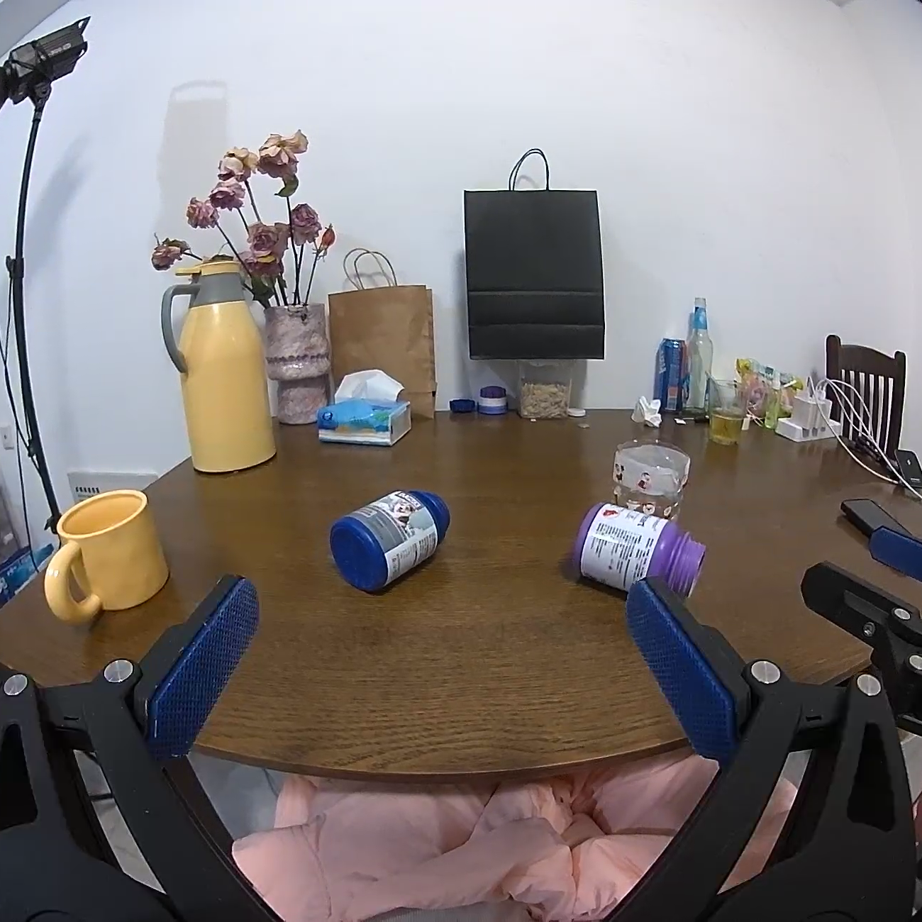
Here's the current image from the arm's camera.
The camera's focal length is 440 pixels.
Query: Numbering the items starting from the image's right edge, which gets number 1, the yellow mug or the blue-capped jar at (394, 532)?
Result: the blue-capped jar
Query: Sweeping the purple-lidded jar at (619, 545) farther from the yellow mug: fingers go on which side of the purple-lidded jar at (619, 545), left or right, in the camera view?
Result: left
Query: Would pushing the blue-capped jar at (394, 532) to the left, as seen from the camera, move it toward the purple-lidded jar at (619, 545)?
Result: no
